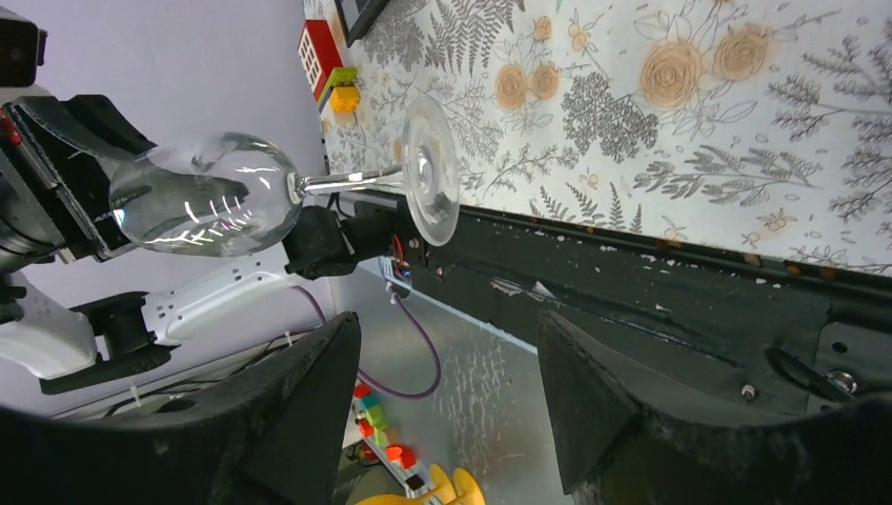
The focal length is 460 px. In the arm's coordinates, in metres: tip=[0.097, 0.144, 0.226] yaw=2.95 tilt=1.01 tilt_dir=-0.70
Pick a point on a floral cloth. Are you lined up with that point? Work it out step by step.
Floral cloth: at (676, 120)
Going straight down, the gripper lands at: (756, 192)
Gap right in the picture: about -0.057 m
Gap up in the picture: about 0.034 m
Picture right, in the arm's axes = (cos(yaw), sin(yaw)) = (cos(2.95), sin(2.95)) = (-0.982, 0.190)
Picture up, in the arm's axes = (-sin(yaw), cos(yaw)) = (-0.190, -0.982)
Move = gap right * picture right + gap up * picture up = -0.057 * (-0.982, 0.190) + 0.034 * (-0.190, -0.982) = (0.050, -0.044) m
Goal = tip + move = (0.097, 0.144) + (0.050, -0.044) = (0.147, 0.100) m
Length of the move = sqrt(0.050^2 + (-0.044)^2) = 0.067 m
Lined up (within 0.02 m)? 0.067 >= 0.02, so no
